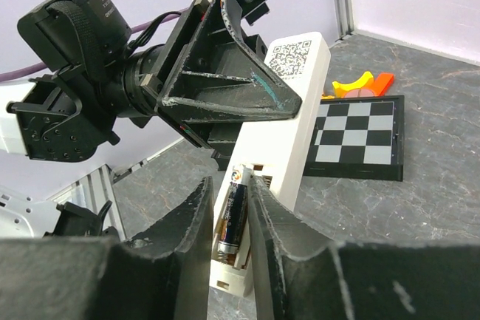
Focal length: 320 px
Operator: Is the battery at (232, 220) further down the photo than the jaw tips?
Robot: Yes
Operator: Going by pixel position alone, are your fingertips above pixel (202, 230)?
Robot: Yes
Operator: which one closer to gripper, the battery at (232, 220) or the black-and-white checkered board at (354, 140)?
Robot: The battery
